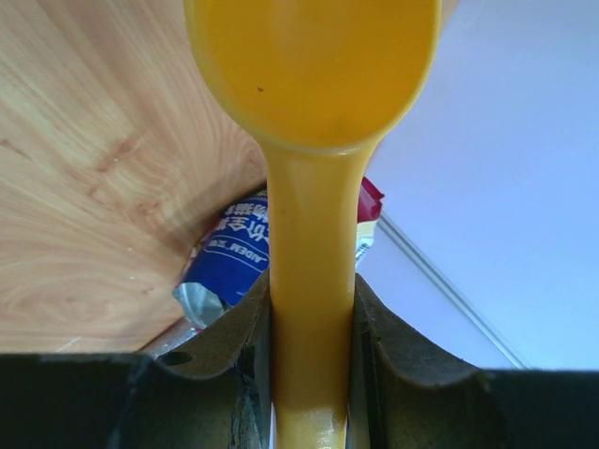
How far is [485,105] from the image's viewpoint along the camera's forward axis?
1.842 feet

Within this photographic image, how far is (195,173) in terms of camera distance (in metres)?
0.344

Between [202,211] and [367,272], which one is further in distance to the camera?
[367,272]

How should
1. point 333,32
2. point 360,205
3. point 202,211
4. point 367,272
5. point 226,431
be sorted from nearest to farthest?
point 226,431 → point 333,32 → point 202,211 → point 360,205 → point 367,272

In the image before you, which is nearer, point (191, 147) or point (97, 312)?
point (191, 147)

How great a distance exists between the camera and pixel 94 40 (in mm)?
175

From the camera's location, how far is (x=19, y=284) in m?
0.282

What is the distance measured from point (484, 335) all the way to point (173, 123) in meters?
1.031

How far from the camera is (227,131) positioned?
326mm

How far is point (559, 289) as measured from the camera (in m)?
0.712

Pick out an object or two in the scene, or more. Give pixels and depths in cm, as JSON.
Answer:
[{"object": "yellow scoop", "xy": [311, 281], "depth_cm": 10.6}]

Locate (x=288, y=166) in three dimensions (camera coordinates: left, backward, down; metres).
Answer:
(0.002, -0.097, -0.014)

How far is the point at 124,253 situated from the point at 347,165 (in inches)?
12.53

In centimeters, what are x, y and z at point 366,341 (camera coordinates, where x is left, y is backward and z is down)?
(-1.5, -8.7, 2.5)

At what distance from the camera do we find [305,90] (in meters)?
0.088

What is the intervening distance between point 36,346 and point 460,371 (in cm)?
42.6

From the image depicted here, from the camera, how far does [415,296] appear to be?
1.068m

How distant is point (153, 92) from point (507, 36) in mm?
428
